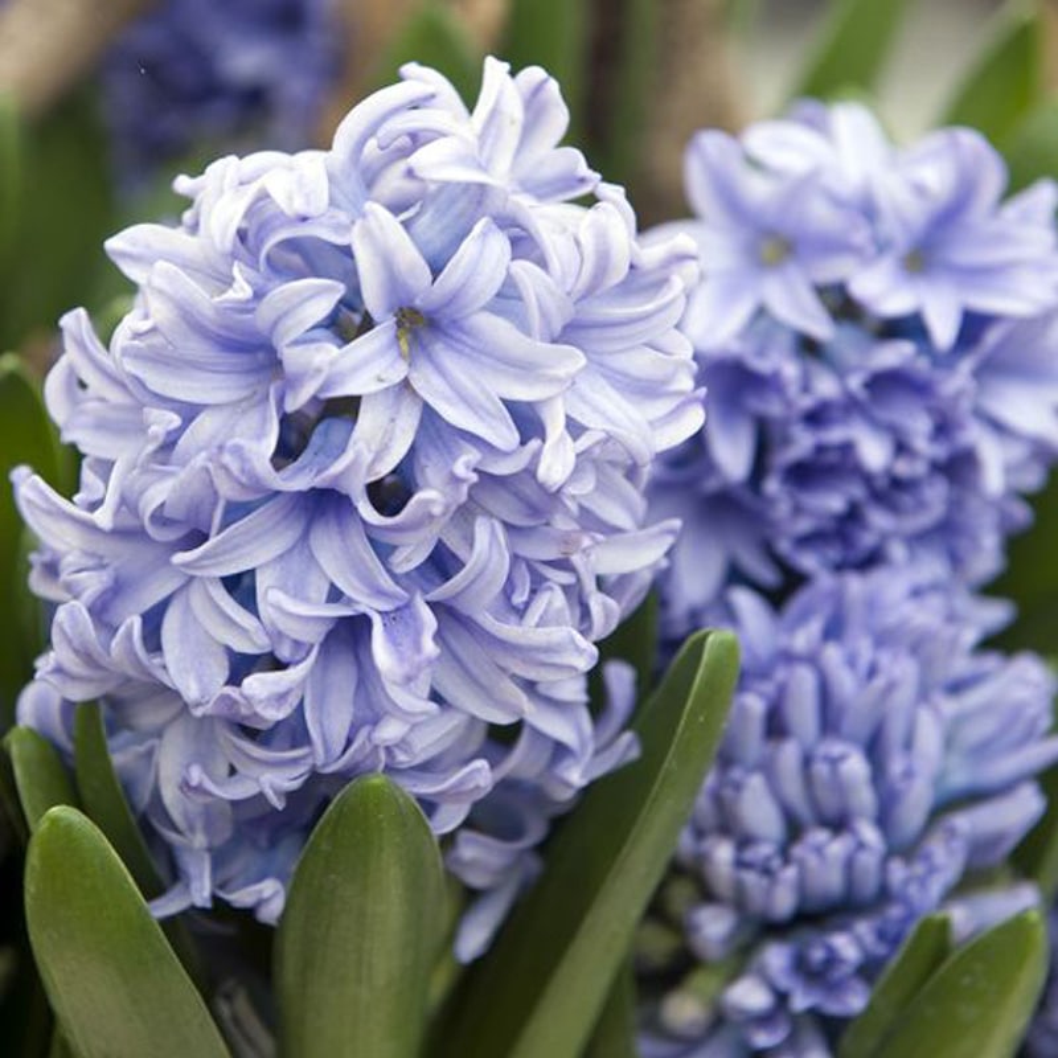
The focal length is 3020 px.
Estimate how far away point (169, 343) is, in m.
0.371
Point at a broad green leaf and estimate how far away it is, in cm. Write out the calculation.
Location: (110, 799)
Opposite edges: (77, 708), (150, 898)
Size in the image = √((150 − 77)² + (898 − 708)²) = 204 px
Physical size ≈ 2.7 cm
Depth = focal length × physical size ÷ size in the image = 3020 × 2.7 ÷ 204 = 40.0 cm
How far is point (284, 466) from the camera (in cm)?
37.7
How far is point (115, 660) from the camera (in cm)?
37.8
